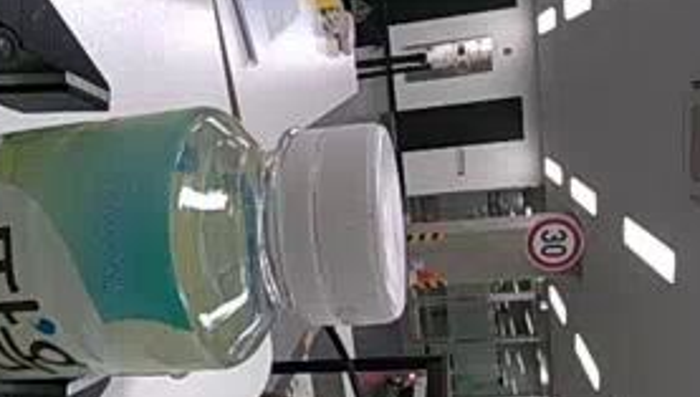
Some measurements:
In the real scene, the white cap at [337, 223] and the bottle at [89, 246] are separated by 5.6 centimetres, point to point.
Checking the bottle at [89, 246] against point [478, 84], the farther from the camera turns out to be point [478, 84].
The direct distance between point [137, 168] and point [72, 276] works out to 2.9 centimetres.
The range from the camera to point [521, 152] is 828.2 centimetres.
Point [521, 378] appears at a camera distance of 834.9 centimetres.
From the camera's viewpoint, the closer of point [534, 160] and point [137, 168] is point [137, 168].
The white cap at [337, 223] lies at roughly 12.9 centimetres from the camera.
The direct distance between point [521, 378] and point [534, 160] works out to 334.4 centimetres.
